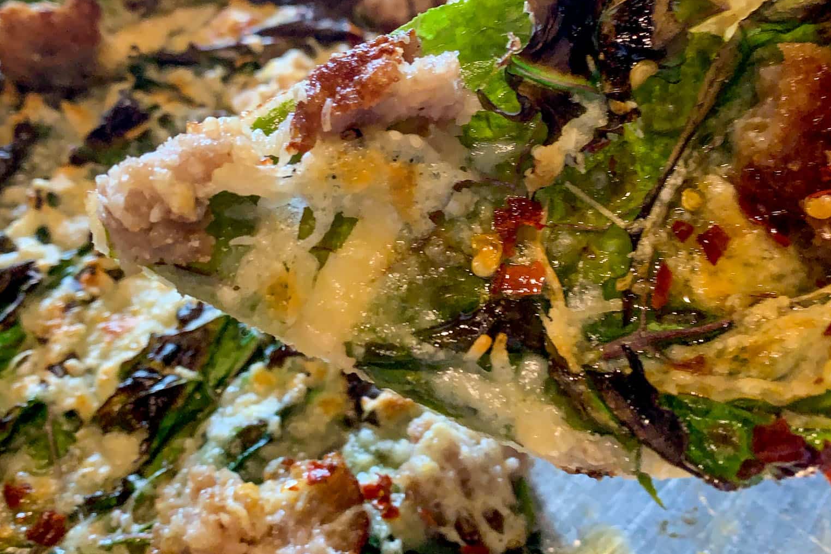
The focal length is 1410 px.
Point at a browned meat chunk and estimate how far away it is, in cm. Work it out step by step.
Position in the image: (265, 542)
Edge pixels: (150, 553), (366, 531)
Apparent size = √((366 − 150)² + (553 − 531)²) = 217 px
Physical size ≈ 3.6 cm
Distance = focal length × physical size ÷ apparent size = 1410 × 3.6 ÷ 217 = 23.4 cm
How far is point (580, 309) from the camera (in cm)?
20.4
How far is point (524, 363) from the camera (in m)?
0.205
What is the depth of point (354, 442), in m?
0.247
